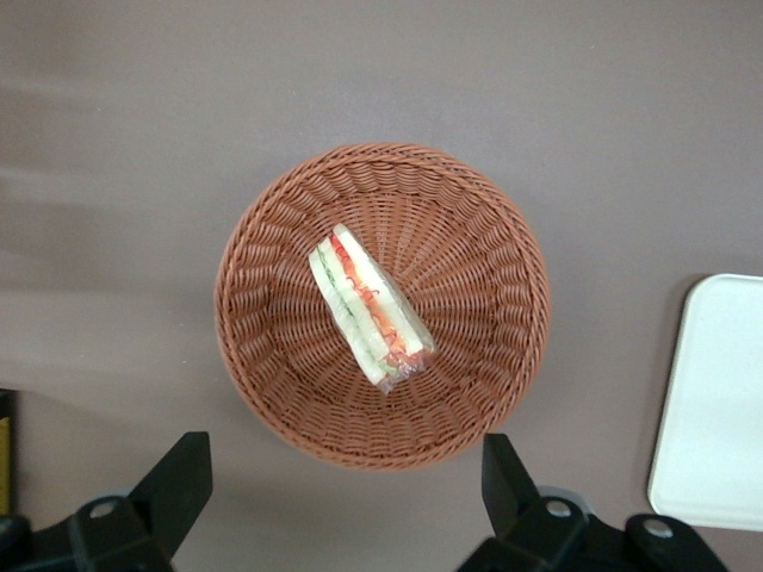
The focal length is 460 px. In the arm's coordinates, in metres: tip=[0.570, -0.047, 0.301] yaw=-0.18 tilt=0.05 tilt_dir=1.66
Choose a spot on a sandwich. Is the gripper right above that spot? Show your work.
Sandwich: pixel (371, 311)
Spot straight below the gripper: (369, 333)
Gap right in the picture ≈ 0.001 m
Gap up in the picture ≈ 0.014 m
Picture right, in the arm's axes = (cos(yaw), sin(yaw)) = (cos(-0.18), sin(-0.18)) = (0.984, -0.179)
Picture up, in the arm's axes = (-sin(yaw), cos(yaw)) = (0.179, 0.984)
Move = gap right · picture right + gap up · picture up = 0.001 · (0.984, -0.179) + 0.014 · (0.179, 0.984) = (0.003, 0.014) m
Target = tip + move = (0.570, -0.047) + (0.003, 0.014) = (0.573, -0.033) m
Distance to move = √(0.003² + 0.014²) = 0.014 m
Lined up (within 0.02 m)? 0.014 < 0.02, so yes
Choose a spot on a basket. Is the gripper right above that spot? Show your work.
Basket: pixel (477, 237)
Spot straight below the gripper: (369, 333)
Gap right in the picture ≈ 0.098 m
Gap up in the picture ≈ 0.069 m
Picture right, in the arm's axes = (cos(yaw), sin(yaw)) = (cos(-0.18), sin(-0.18)) = (0.984, -0.179)
Picture up, in the arm's axes = (-sin(yaw), cos(yaw)) = (0.179, 0.984)
Move = gap right · picture right + gap up · picture up = 0.098 · (0.984, -0.179) + 0.069 · (0.179, 0.984) = (0.109, 0.050) m
Target = tip + move = (0.570, -0.047) + (0.109, 0.050) = (0.679, 0.003) m
Distance to move = √(0.109² + 0.050²) = 0.120 m
Lined up (within 0.02 m)? 0.120 ≥ 0.02, so no
